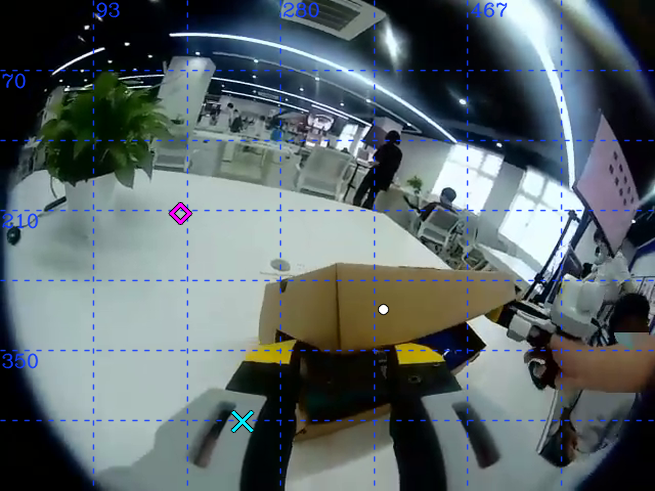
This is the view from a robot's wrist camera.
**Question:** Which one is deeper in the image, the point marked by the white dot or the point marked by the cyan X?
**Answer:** The point marked by the white dot

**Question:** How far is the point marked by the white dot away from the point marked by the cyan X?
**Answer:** Around 7.8 cm

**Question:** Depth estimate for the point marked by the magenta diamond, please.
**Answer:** Around 44.1 cm

